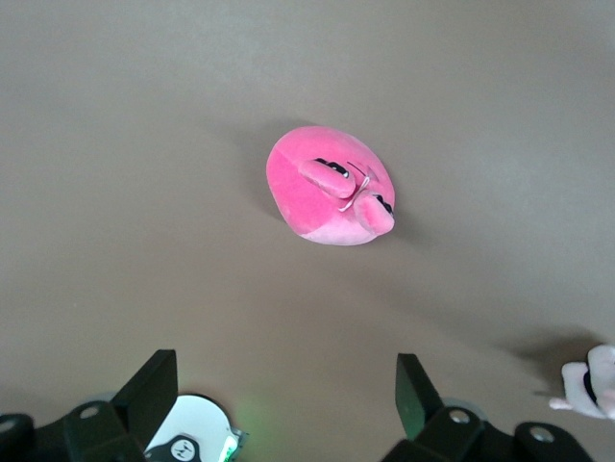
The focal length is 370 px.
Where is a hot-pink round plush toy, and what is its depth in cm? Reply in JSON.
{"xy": [332, 187], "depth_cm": 39.3}
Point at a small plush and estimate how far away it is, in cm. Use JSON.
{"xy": [588, 382], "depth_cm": 60.6}
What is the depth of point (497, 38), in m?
0.505
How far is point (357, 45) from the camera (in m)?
0.517
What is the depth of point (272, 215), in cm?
59.2
